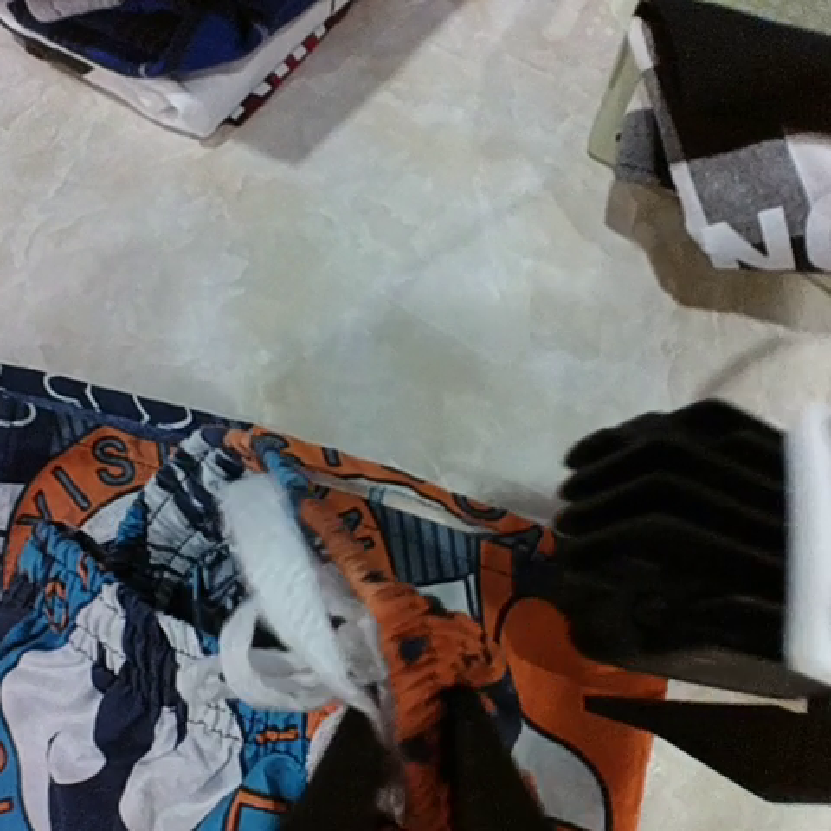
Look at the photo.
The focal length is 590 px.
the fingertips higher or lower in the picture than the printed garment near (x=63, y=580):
lower
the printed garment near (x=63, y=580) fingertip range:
12.6 cm
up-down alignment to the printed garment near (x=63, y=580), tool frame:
down 2.7 cm
